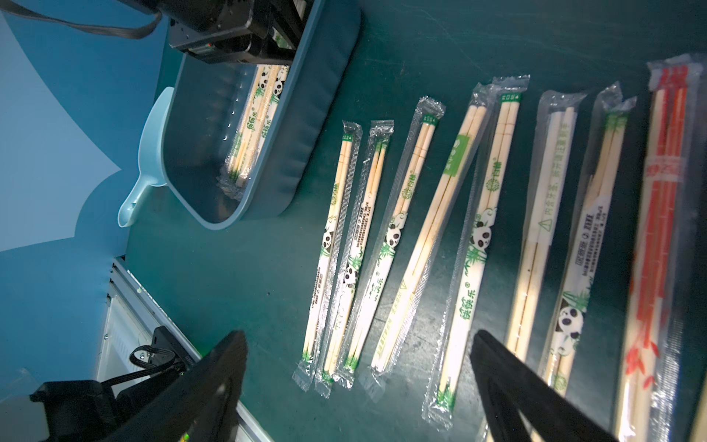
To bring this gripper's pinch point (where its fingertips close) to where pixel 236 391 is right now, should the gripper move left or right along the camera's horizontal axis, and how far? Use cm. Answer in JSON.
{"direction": "left", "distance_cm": 4.4}

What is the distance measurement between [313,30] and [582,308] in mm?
238

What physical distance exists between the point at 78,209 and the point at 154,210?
14.1cm

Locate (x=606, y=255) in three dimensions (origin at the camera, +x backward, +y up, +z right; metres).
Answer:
(-0.138, -0.023, 0.142)

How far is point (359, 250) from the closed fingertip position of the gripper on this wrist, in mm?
121

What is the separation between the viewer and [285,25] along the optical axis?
18.6 centimetres

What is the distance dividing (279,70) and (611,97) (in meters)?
0.28

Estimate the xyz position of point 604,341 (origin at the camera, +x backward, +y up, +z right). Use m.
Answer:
(-0.138, -0.067, 0.140)

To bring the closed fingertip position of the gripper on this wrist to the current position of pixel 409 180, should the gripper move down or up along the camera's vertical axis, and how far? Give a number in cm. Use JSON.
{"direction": "up", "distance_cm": 7.4}

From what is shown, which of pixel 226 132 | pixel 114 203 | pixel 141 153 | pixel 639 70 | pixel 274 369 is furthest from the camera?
pixel 114 203

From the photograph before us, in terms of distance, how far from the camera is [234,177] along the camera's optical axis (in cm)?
30.1

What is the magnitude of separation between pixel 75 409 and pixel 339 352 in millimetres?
263

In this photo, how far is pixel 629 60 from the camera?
0.453 feet

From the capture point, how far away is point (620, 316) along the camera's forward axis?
0.14 meters

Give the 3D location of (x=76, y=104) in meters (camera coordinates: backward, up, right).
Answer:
(-0.381, 0.155, -0.426)

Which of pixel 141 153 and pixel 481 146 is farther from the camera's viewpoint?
pixel 141 153

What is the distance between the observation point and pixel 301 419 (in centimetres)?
23.6

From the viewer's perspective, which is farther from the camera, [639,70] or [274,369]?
[274,369]

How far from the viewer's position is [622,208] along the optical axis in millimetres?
136

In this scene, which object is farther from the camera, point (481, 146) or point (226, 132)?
point (226, 132)

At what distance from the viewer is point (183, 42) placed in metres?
0.18

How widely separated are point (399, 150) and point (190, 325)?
352 mm

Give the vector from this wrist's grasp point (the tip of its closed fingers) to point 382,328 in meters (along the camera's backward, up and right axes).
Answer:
(-0.109, -0.038, 0.024)

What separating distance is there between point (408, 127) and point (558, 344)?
0.539ft

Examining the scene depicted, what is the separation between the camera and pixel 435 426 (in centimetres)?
17.7

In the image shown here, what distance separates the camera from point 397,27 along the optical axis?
0.21 m

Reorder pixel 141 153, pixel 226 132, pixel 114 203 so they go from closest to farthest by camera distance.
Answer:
pixel 226 132 < pixel 141 153 < pixel 114 203
